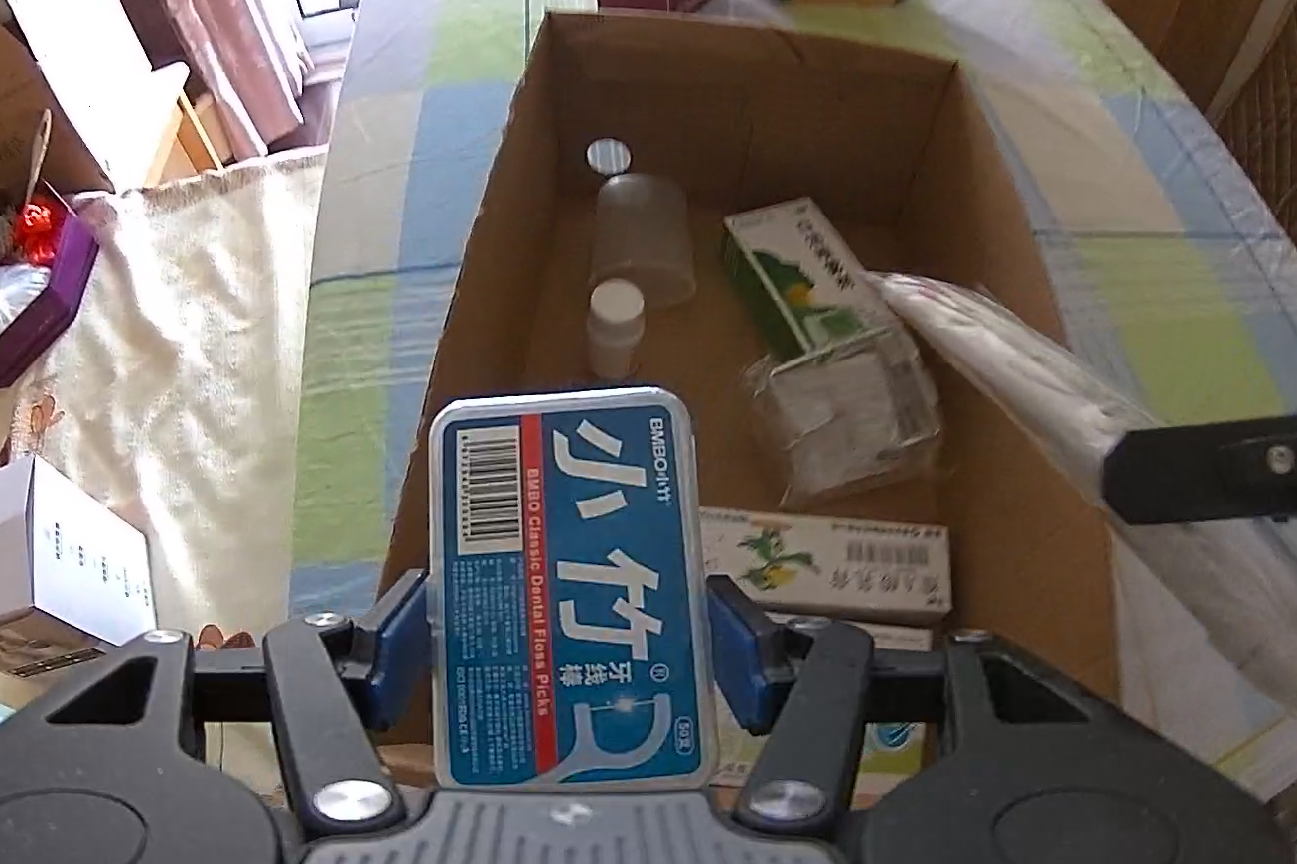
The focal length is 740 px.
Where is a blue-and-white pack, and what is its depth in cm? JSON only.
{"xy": [566, 530], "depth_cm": 13.9}
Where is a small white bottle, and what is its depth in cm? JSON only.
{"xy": [616, 320], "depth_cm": 32.5}
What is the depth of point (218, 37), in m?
1.28
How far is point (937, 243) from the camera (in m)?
0.34
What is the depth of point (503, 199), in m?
0.28
